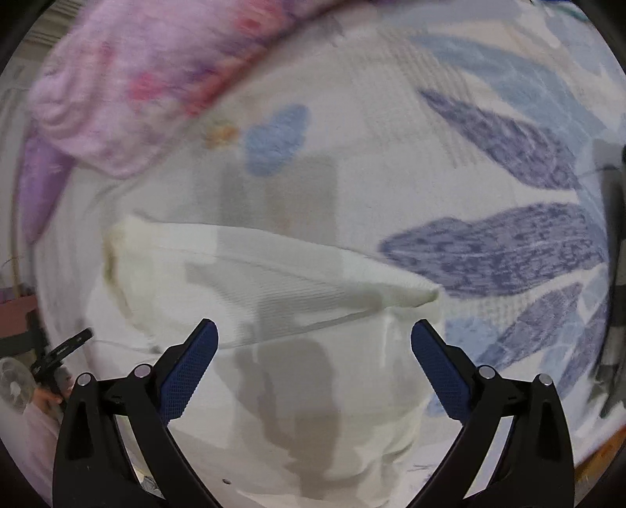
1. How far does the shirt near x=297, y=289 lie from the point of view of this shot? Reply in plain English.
Looking through the camera, the shirt near x=297, y=289 is about 7.4 inches away.
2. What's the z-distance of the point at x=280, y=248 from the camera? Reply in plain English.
The point at x=280, y=248 sits 7.6 inches from the camera.
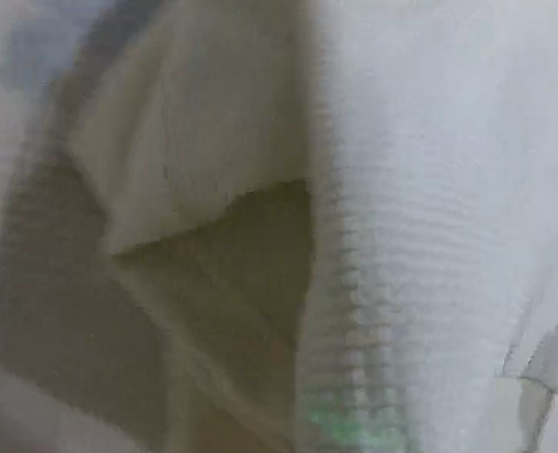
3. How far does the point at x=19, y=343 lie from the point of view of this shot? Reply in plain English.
Looking through the camera, the point at x=19, y=343 is about 8.7 inches away.
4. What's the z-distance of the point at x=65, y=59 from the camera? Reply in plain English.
The point at x=65, y=59 sits 9.7 inches from the camera.
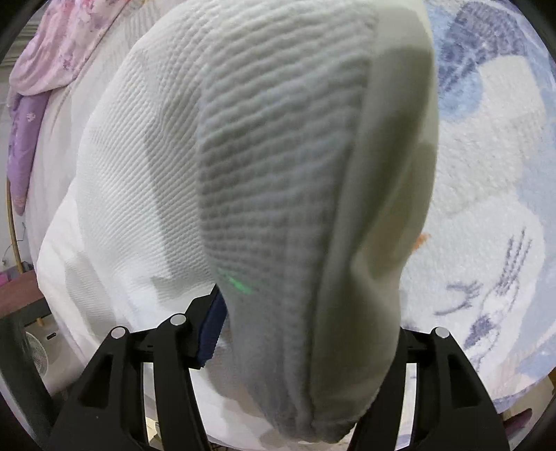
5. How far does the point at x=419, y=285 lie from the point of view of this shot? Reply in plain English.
Looking through the camera, the point at x=419, y=285 is about 3.7 inches away.
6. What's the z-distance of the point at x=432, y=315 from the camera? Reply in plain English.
The point at x=432, y=315 sits 3.7 inches from the camera.
